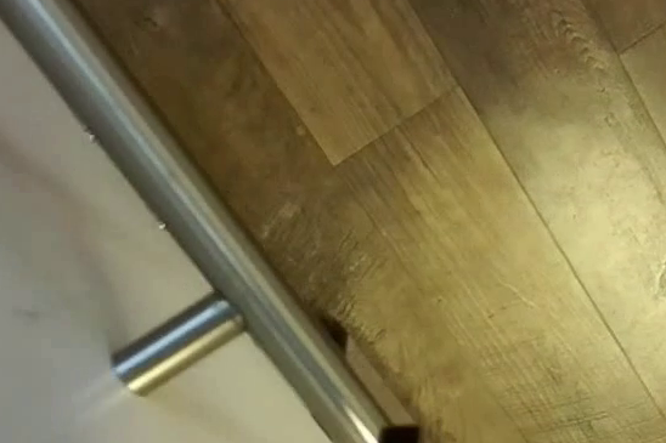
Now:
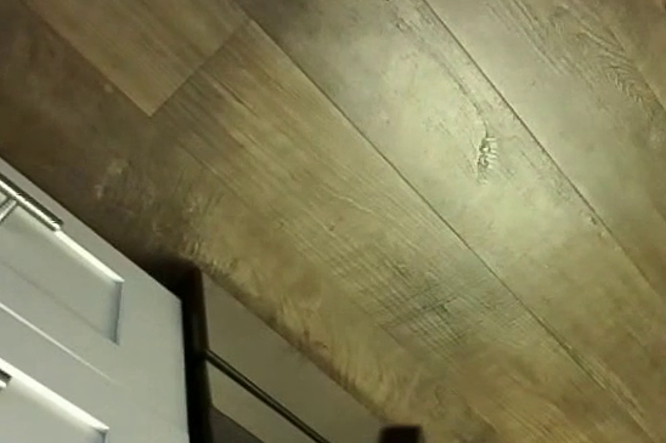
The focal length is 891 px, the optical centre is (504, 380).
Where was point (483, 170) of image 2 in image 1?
[664, 286]
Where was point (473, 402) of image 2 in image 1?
out of view
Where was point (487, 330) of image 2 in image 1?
out of view
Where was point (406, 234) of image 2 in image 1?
[567, 338]
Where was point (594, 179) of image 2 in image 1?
out of view
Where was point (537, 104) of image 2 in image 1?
out of view
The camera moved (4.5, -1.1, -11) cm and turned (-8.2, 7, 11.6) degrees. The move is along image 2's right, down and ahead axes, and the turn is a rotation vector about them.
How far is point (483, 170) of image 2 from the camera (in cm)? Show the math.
Same point in image 1: (664, 286)
Lens distortion: small
Corrected for the turn = (664, 286) rotated by (8.2, -7, -11.6) degrees = (522, 137)
Parallax in x = 522 - 483 = 39 px
Pixels from centre = 522 - 504 = 18 px
Depth = (focal length × move right - pixels from centre × move ahead) / parallax = (891 × 4.5 - 18 × (-11)) / 39 = (4009.5 - (-198)) / 39 = 4207.5 / 39 = 107.9 cm
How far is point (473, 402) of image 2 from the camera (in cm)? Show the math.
Same point in image 1: out of view, so can't triangulate
Estimated depth ≈ 121.5 cm
